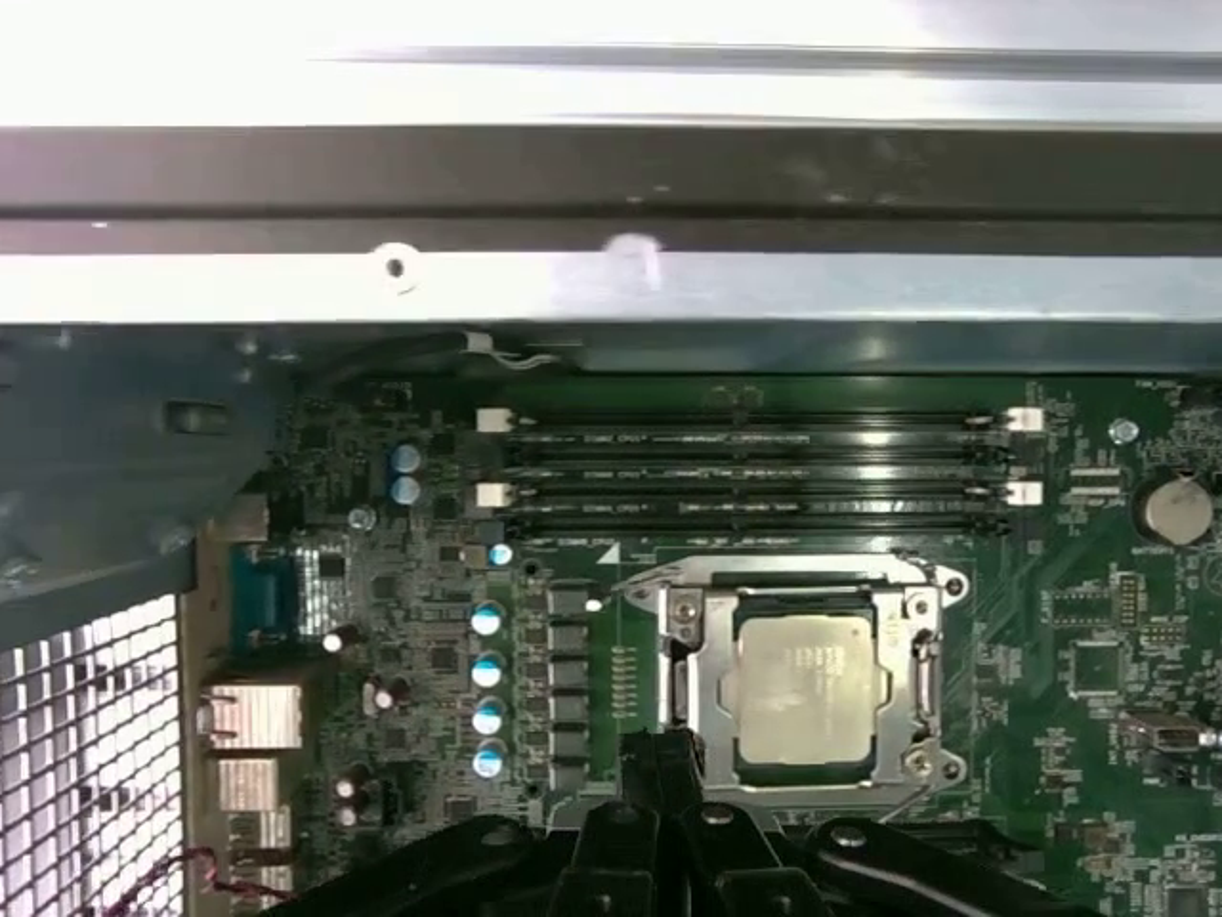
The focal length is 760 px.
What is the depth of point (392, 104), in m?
0.241
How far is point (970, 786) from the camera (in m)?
0.228
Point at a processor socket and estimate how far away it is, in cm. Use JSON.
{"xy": [799, 660], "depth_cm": 21.7}
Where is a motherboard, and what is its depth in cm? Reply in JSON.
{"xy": [923, 600], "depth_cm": 22.0}
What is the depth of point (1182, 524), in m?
0.222
